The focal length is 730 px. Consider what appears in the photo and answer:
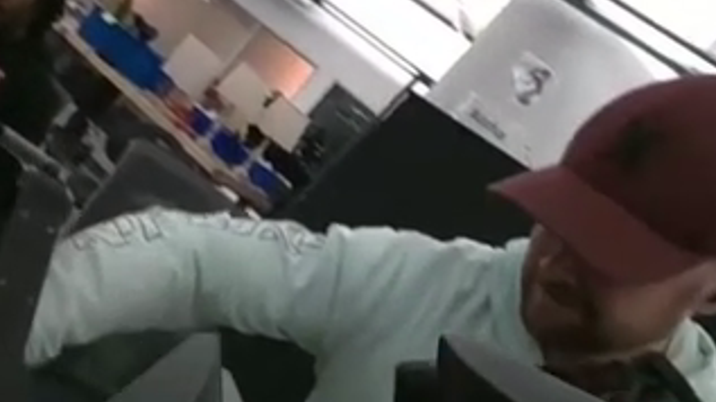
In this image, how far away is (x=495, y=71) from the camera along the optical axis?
9.375ft

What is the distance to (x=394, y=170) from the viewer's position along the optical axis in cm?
251.3

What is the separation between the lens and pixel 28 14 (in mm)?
1764

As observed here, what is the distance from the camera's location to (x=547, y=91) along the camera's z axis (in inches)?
111.05

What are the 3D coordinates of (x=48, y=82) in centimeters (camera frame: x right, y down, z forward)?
(-81.8, -31.6, 185.4)

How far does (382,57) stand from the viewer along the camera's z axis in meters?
5.06

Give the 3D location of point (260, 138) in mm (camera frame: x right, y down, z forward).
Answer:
(-497, -313, 3684)

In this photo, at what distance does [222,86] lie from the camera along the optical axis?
3.67 m

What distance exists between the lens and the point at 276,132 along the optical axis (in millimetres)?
3684

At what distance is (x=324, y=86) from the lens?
16.458ft

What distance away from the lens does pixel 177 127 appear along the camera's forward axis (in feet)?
11.18

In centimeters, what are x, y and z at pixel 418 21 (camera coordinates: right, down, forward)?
(39.5, -121.7, 512.8)
